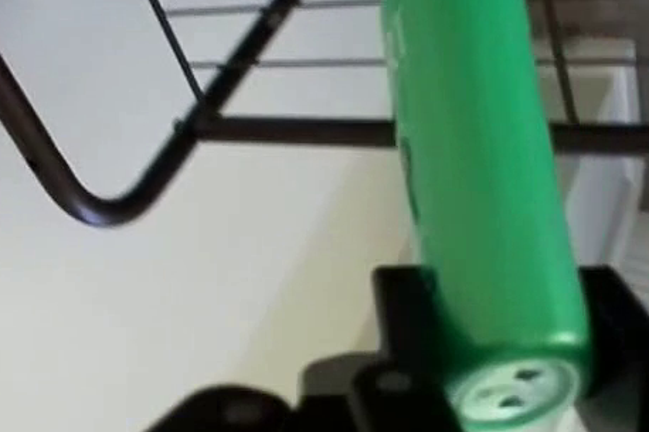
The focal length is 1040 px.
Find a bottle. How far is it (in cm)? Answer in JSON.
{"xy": [479, 118], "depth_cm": 16.0}
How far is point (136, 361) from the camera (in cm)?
103.3
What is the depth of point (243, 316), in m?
1.189
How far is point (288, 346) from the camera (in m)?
1.283
